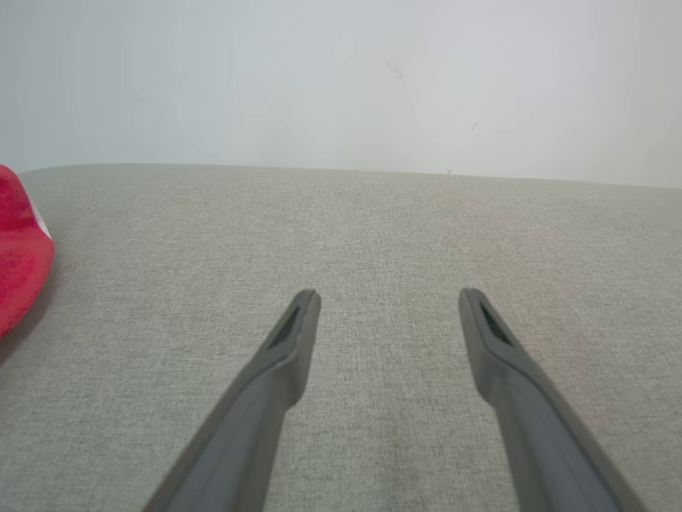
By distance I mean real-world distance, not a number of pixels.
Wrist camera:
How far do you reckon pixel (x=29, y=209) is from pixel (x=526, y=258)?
13.0 inches
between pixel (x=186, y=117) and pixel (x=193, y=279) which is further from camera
pixel (x=186, y=117)
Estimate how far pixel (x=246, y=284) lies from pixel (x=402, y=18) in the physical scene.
19.9 inches
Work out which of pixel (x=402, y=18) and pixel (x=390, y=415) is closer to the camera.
pixel (x=390, y=415)
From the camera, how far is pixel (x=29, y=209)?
9.0 inches
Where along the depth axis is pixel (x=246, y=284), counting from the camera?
8.8 inches
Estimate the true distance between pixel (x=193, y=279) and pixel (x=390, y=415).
5.7 inches
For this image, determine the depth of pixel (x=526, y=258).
9.6 inches
